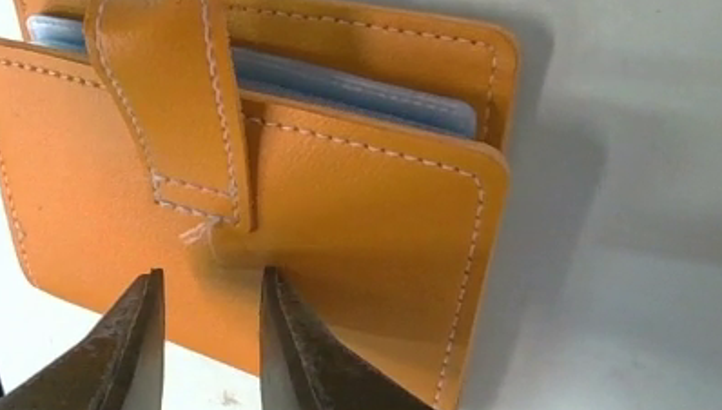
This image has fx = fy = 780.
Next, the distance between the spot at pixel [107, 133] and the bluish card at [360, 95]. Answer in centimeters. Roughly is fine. 5
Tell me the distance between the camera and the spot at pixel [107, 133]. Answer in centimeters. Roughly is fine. 14
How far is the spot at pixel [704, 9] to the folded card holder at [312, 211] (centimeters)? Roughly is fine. 6
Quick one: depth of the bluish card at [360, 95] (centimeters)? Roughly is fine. 13
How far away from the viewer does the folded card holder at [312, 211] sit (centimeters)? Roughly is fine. 13
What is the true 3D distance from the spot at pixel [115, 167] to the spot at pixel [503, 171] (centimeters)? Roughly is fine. 7
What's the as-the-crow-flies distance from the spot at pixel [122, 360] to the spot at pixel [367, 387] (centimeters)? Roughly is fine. 3
